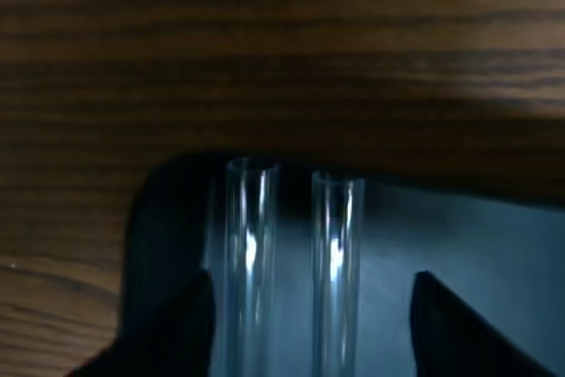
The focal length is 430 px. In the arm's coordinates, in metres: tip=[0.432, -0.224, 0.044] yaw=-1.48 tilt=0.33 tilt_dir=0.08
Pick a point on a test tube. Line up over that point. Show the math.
Test tube: pixel (337, 191)
Spot straight below the gripper: (312, 224)
Offset right in the image ≈ 0.007 m
Offset up in the image ≈ 0.011 m
Image right, in the arm's axes = (cos(yaw), sin(yaw)) = (cos(-1.48), sin(-1.48)) = (0.091, -0.996)
Image up, in the arm's axes = (-sin(yaw), cos(yaw)) = (0.996, 0.091)
Move = offset right · image right + offset up · image up = 0.007 · (0.091, -0.996) + 0.011 · (0.996, 0.091) = (0.012, -0.006) m
New position = tip + move = (0.432, -0.224) + (0.012, -0.006) = (0.444, -0.230) m
Length of the move = √(0.012² + (-0.006)²) = 0.013 m
Lined up before moving (within 0.02 m)? 0.013 < 0.02, so yes
